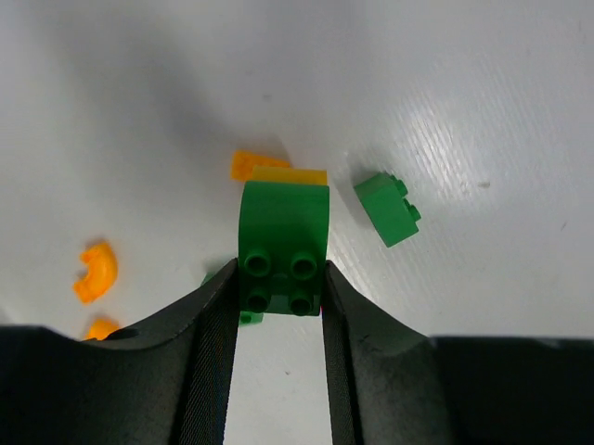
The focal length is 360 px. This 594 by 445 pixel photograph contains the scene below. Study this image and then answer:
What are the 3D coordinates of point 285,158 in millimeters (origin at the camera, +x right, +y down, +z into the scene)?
(-6, -38, 211)

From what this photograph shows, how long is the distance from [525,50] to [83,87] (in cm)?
24.3

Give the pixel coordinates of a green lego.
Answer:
(280, 243)

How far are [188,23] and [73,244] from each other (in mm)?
152

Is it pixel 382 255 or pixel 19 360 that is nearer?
pixel 19 360

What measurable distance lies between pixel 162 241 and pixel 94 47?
11.5 cm

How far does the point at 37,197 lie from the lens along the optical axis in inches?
8.72

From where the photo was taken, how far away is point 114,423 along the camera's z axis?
0.052 metres

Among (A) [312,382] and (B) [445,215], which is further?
(A) [312,382]

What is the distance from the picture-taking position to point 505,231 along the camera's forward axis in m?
0.222

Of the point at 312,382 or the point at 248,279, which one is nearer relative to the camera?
the point at 248,279

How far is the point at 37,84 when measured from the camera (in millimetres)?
201

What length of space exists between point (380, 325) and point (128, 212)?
18.9 centimetres

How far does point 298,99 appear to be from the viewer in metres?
0.201

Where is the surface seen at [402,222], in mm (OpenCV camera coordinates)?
(56, -1, 189)

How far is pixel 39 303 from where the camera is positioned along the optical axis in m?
0.244

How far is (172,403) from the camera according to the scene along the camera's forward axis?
0.066 meters

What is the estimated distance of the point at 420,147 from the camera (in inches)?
8.18
